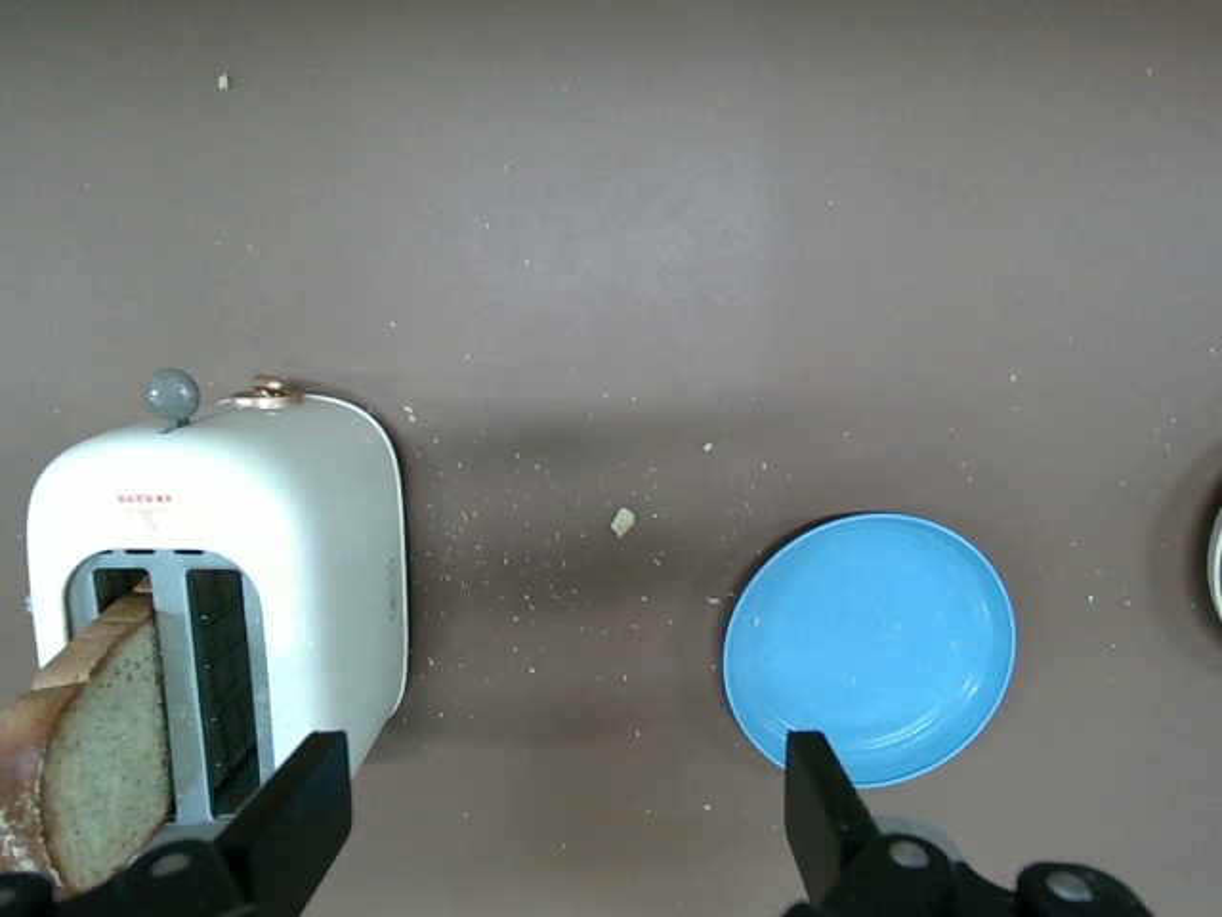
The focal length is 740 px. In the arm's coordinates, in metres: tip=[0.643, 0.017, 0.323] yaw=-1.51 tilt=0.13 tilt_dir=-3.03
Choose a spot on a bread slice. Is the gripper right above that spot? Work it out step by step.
Bread slice: pixel (86, 791)
Where the gripper would land: (597, 453)
Offset right in the picture: about -0.207 m
Offset up in the picture: about -0.093 m
Picture right, in the arm's axes = (cos(yaw), sin(yaw)) = (cos(-1.51), sin(-1.51)) = (0.061, -0.998)
Picture up, in the arm's axes = (-sin(yaw), cos(yaw)) = (0.998, 0.061)
Move = offset right * picture right + offset up * picture up = -0.207 * (0.061, -0.998) + (-0.093) * (0.998, 0.061) = (-0.105, 0.201) m
Target = tip + move = (0.643, 0.017) + (-0.105, 0.201) = (0.538, 0.218) m
Length of the move = sqrt((-0.105)^2 + 0.201^2) = 0.227 m
Lined up (within 0.02 m)? 0.227 >= 0.02, so no
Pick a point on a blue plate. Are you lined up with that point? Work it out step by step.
Blue plate: pixel (871, 631)
Where the gripper would land: (597, 453)
Offset right in the picture: about 0.185 m
Offset up in the picture: about -0.128 m
Picture right, in the arm's axes = (cos(yaw), sin(yaw)) = (cos(-1.51), sin(-1.51)) = (0.061, -0.998)
Picture up, in the arm's axes = (-sin(yaw), cos(yaw)) = (0.998, 0.061)
Move = offset right * picture right + offset up * picture up = 0.185 * (0.061, -0.998) + (-0.128) * (0.998, 0.061) = (-0.116, -0.192) m
Target = tip + move = (0.643, 0.017) + (-0.116, -0.192) = (0.527, -0.175) m
Length of the move = sqrt((-0.116)^2 + (-0.192)^2) = 0.224 m
Lined up (within 0.02 m)? 0.224 >= 0.02, so no
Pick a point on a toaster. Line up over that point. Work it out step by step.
Toaster: pixel (252, 507)
Where the gripper would land: (597, 453)
Offset right in the picture: about -0.149 m
Offset up in the picture: about 0.012 m (measured parallel to the ground, though from here the point appears below the landing spot)
Picture right, in the arm's axes = (cos(yaw), sin(yaw)) = (cos(-1.51), sin(-1.51)) = (0.061, -0.998)
Picture up, in the arm's axes = (-sin(yaw), cos(yaw)) = (0.998, 0.061)
Move = offset right * picture right + offset up * picture up = -0.149 * (0.061, -0.998) + 0.012 * (0.998, 0.061) = (0.003, 0.149) m
Target = tip + move = (0.643, 0.017) + (0.003, 0.149) = (0.646, 0.166) m
Length of the move = sqrt(0.003^2 + 0.149^2) = 0.149 m
Lined up to begin with (within 0.02 m)? 0.149 >= 0.02, so no
